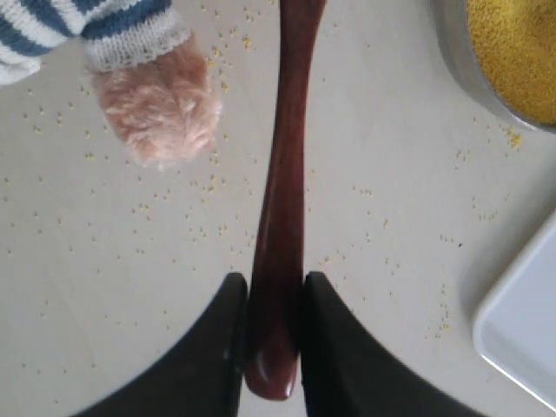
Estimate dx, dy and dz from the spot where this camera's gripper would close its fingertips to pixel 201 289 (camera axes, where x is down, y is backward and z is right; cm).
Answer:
(3.4, -16.6, -5.0)

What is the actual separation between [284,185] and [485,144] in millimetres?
238

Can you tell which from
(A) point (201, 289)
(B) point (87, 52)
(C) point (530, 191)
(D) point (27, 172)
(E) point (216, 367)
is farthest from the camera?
(C) point (530, 191)

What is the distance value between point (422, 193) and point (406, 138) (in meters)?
0.041

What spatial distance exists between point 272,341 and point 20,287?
0.227 metres

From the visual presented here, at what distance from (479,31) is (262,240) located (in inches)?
7.56

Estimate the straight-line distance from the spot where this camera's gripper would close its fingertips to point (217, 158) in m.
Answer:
0.164

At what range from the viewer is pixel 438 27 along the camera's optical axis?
276 mm

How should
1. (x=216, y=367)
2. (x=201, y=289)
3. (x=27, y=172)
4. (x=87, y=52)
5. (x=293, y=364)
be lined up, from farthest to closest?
(x=201, y=289), (x=27, y=172), (x=87, y=52), (x=293, y=364), (x=216, y=367)

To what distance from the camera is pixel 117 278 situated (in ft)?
0.904

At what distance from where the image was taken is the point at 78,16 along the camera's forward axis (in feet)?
0.503

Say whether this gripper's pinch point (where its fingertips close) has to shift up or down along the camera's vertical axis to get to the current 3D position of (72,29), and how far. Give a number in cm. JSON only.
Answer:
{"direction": "up", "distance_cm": 9.1}

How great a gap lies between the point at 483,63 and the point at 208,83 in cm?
15.2

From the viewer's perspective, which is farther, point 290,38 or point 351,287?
point 351,287

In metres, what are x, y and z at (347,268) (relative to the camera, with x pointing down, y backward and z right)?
(0.054, -0.300, 0.050)

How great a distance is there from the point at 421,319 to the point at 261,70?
21.2 cm

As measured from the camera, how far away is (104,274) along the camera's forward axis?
27.4 cm

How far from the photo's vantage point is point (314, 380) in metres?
0.090

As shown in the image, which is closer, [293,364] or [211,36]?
[293,364]

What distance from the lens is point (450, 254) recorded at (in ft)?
1.020

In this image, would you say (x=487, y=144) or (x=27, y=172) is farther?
(x=487, y=144)

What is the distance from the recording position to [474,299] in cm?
32.1

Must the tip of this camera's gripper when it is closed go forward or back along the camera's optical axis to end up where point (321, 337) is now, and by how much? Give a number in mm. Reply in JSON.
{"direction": "back", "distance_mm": 35}

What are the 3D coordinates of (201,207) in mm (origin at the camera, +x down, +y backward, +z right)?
(11, -275, -48)

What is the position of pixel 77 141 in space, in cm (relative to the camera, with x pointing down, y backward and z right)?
(-2.9, -25.6, -11.8)

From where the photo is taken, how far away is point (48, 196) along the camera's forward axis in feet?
0.852

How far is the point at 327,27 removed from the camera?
0.265m
